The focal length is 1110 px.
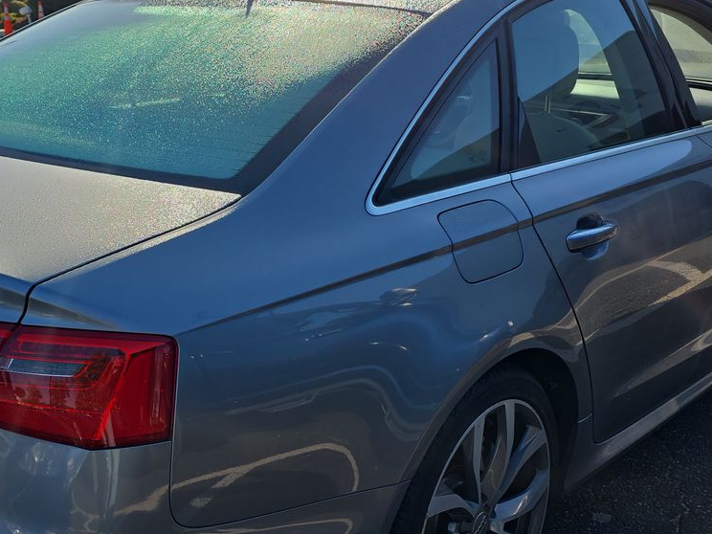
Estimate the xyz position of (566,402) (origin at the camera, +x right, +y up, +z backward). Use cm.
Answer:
(53, -35, -288)

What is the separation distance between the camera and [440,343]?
227cm

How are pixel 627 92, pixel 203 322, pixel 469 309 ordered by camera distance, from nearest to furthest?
1. pixel 203 322
2. pixel 469 309
3. pixel 627 92

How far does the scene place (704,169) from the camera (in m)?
3.45

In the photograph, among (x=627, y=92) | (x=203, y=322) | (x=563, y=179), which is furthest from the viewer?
(x=627, y=92)

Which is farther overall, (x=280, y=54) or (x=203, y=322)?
(x=280, y=54)

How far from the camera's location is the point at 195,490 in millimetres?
1838

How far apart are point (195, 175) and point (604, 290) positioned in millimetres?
1192

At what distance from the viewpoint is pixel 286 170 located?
2175 millimetres

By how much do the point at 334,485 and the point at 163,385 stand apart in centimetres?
46

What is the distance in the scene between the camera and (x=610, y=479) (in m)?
3.78

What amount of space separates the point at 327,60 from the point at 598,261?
34.1 inches

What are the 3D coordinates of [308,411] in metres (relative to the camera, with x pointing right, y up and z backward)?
(-0.09, -0.26, -2.00)

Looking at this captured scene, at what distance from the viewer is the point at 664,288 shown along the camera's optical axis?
10.6 feet

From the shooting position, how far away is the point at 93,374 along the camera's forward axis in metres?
1.74

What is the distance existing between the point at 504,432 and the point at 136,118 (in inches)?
44.0

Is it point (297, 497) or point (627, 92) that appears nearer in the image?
point (297, 497)

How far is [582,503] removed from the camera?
141 inches

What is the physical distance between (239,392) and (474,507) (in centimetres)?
88

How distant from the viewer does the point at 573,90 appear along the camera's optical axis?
3.09 m

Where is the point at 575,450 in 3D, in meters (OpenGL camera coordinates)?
(0.58, -0.49, -2.99)

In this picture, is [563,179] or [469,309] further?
[563,179]

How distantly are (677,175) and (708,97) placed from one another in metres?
1.02
